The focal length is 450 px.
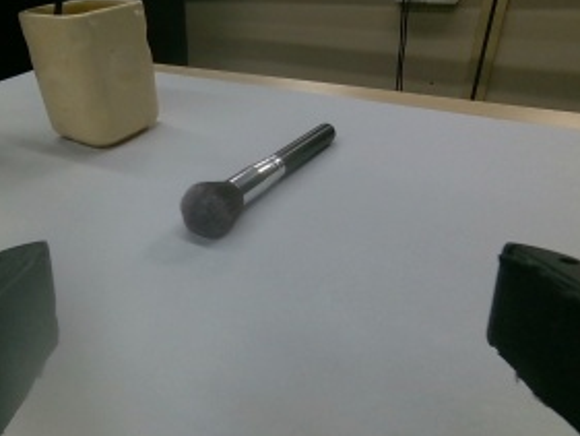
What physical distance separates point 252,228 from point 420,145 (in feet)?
0.55

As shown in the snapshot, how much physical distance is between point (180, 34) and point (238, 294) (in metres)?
1.36

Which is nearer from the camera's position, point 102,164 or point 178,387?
point 178,387

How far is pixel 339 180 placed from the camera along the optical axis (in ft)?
1.06

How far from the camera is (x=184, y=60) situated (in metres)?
1.44

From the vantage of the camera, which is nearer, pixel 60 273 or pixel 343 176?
pixel 60 273

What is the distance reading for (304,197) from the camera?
0.30m

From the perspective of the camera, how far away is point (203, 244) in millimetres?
261

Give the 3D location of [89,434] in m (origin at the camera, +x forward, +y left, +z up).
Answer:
(0.160, 0.076, -0.083)

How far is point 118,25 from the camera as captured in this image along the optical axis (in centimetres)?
34.1

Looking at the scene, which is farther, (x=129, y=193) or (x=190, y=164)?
(x=190, y=164)

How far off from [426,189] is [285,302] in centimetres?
14.3

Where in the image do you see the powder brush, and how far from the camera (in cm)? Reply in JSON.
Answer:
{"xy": [259, 174], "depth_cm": 29.9}

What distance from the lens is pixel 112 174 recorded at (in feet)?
1.09

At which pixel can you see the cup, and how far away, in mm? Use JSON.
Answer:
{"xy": [93, 73], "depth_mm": 336}

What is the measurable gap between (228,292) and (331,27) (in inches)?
57.11

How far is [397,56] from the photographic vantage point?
1473mm

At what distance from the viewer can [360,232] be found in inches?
10.72

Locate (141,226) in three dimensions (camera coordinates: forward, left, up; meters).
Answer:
(0.277, 0.095, -0.005)
